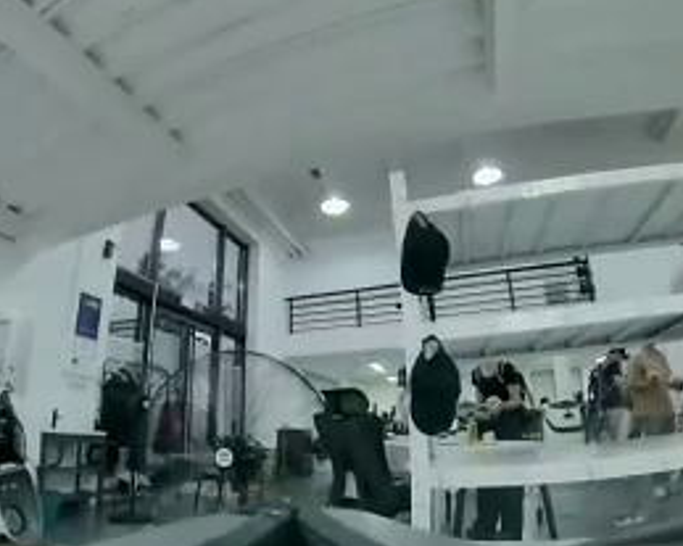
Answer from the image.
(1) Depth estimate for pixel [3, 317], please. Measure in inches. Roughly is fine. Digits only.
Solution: 88
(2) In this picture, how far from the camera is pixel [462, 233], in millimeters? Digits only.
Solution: 1510
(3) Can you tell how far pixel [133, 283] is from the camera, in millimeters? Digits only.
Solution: 4522
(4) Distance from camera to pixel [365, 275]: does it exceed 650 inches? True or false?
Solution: false
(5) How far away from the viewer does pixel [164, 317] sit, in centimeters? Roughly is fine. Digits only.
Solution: 502
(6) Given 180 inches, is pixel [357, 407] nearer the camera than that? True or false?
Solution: true
